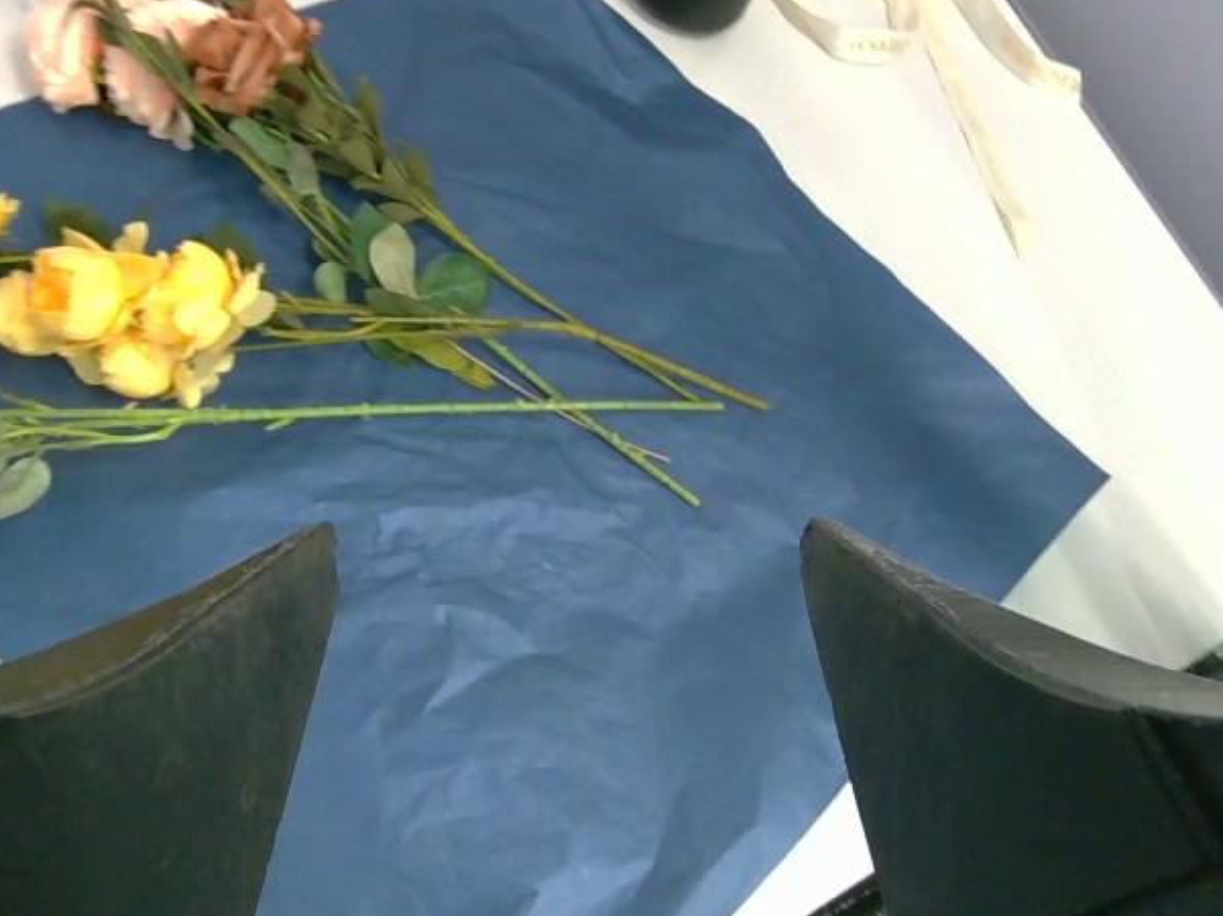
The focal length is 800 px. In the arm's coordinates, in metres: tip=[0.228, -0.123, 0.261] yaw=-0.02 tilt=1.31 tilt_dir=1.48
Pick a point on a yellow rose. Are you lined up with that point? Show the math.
Yellow rose: pixel (9, 320)
Going straight down, the gripper lands at: (436, 695)
Error right in the picture ≈ -0.195 m
Error up in the picture ≈ 0.142 m
Picture right, in the arm's axes = (cos(yaw), sin(yaw)) = (cos(-0.02), sin(-0.02)) = (1.000, -0.020)
Picture up, in the arm's axes = (-sin(yaw), cos(yaw)) = (0.020, 1.000)
Move = error right × picture right + error up × picture up = -0.195 × (1.000, -0.020) + 0.142 × (0.020, 1.000) = (-0.192, 0.146) m
Target = tip + move = (0.228, -0.123) + (-0.192, 0.146) = (0.036, 0.023) m
Length of the move = √((-0.192)² + 0.146²) = 0.241 m
Lined up (within 0.02 m)? 0.241 ≥ 0.02, so no
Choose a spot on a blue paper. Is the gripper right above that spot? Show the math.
Blue paper: pixel (574, 731)
Going straight down, the gripper lands at: (436, 695)
Error right in the picture ≈ 0.066 m
Error up in the picture ≈ -0.015 m
Picture right, in the arm's axes = (cos(yaw), sin(yaw)) = (cos(-0.02), sin(-0.02)) = (1.000, -0.020)
Picture up, in the arm's axes = (-sin(yaw), cos(yaw)) = (0.020, 1.000)
Move = error right × picture right + error up × picture up = 0.066 × (1.000, -0.020) + (-0.015) × (0.020, 1.000) = (0.066, -0.016) m
Target = tip + move = (0.228, -0.123) + (0.066, -0.016) = (0.294, -0.139) m
Length of the move = √(0.066² + (-0.016)²) = 0.068 m
Lined up (within 0.02 m)? 0.068 ≥ 0.02, so no
